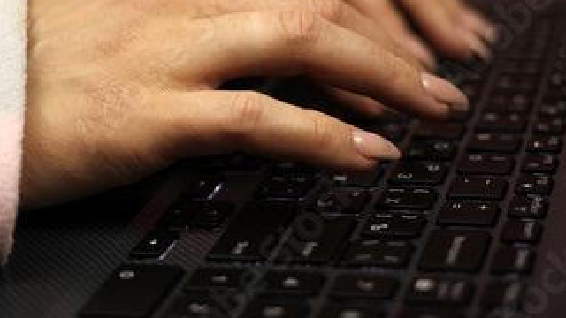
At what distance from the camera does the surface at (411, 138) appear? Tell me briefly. The range from the camera to the surface at (411, 138) is 44.5 centimeters.
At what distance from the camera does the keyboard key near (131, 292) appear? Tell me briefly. The range from the camera to the keyboard key near (131, 292) is 36.5 centimeters.
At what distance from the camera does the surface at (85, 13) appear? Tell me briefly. The range from the camera to the surface at (85, 13) is 44.5 centimeters.
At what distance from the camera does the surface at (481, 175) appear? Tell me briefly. The range from the camera to the surface at (481, 175) is 41.0 centimeters.
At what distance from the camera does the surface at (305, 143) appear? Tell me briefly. The range from the camera to the surface at (305, 143) is 40.3 centimeters.
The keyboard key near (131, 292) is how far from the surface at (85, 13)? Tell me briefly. distance from the surface at (85, 13) to the keyboard key near (131, 292) is roughly 11.2 centimeters
